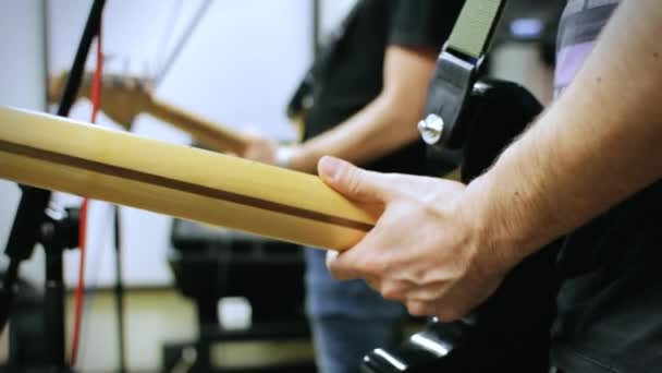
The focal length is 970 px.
the guitar headstock est. width: 0.07 m
true length of the guitar headstock: 0.18 m
the guitar headstock distance from viewpoint: 1.67 m
